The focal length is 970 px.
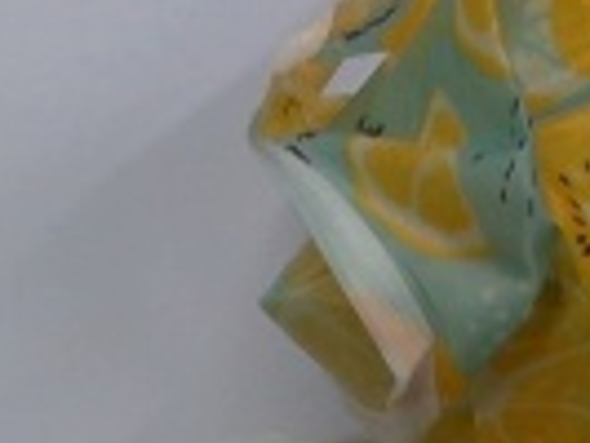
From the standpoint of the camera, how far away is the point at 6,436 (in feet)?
0.750

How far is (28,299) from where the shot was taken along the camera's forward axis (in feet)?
0.809

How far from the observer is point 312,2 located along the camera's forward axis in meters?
0.283

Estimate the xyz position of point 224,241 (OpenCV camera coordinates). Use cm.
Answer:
(-1.8, 0.5, 24.7)

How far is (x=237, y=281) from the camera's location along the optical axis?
0.241 meters

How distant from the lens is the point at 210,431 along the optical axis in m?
0.223

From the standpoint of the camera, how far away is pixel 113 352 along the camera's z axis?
0.774 feet

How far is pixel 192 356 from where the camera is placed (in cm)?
23.3

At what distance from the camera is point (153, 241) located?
0.821ft

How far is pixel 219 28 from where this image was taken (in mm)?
283
